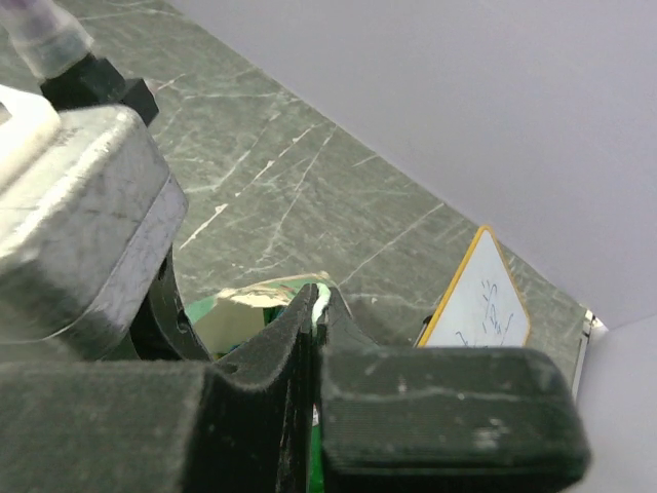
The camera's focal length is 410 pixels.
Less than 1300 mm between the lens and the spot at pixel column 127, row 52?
Yep
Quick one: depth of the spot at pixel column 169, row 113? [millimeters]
641 mm
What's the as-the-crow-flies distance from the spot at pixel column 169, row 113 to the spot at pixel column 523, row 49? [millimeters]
522 mm
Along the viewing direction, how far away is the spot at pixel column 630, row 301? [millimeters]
676 mm
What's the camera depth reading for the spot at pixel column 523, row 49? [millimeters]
509 mm
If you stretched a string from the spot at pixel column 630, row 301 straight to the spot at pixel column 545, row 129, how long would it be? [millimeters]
348 mm
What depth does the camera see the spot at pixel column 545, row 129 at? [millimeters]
563 mm
